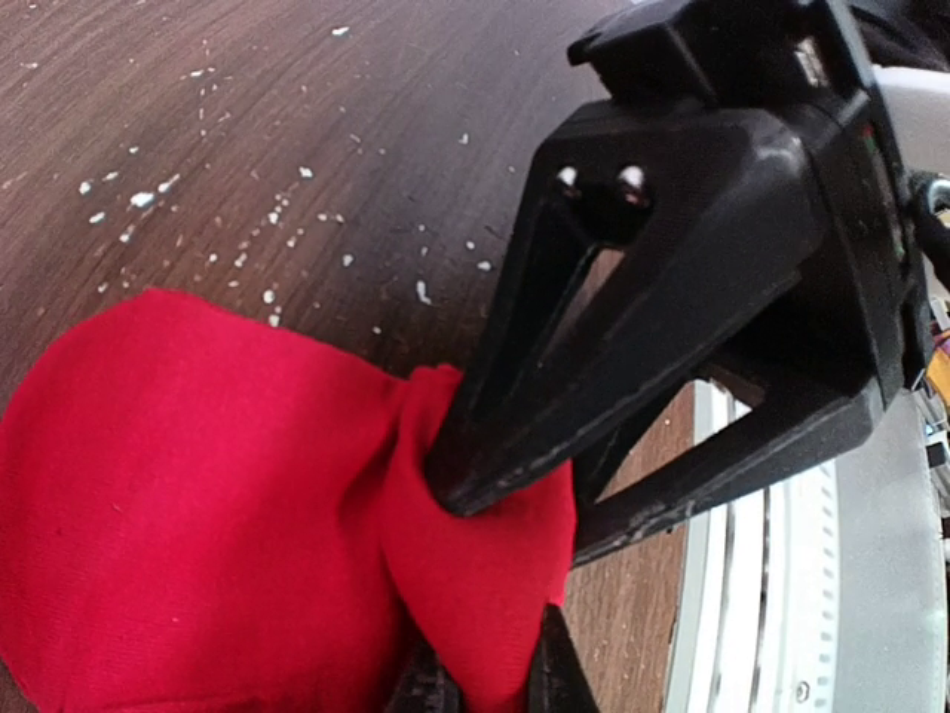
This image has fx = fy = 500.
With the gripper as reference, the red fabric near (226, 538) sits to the left.
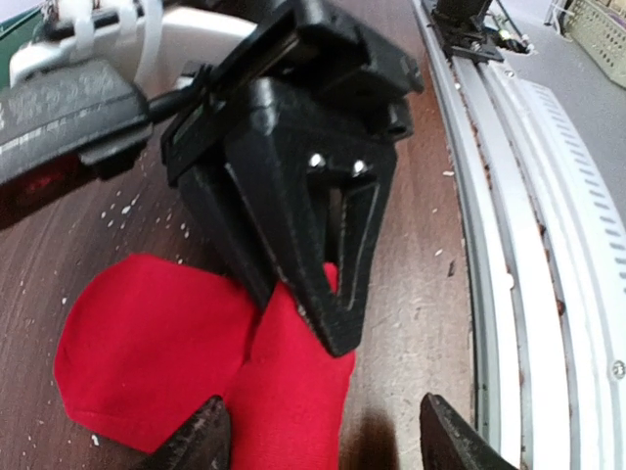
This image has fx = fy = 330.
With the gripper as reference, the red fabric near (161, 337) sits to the left.
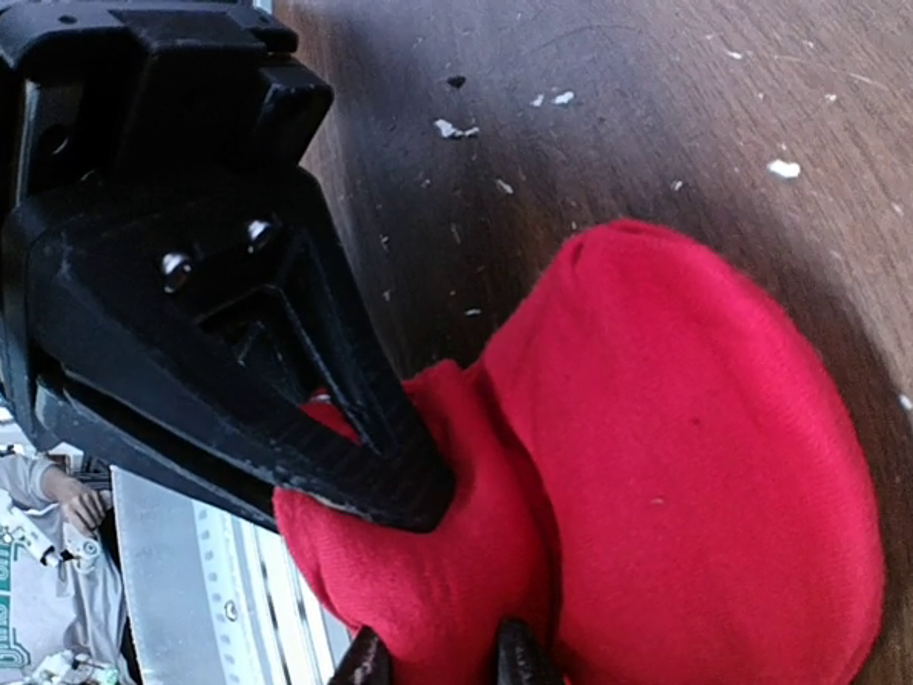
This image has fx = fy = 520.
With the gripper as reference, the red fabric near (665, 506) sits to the right.
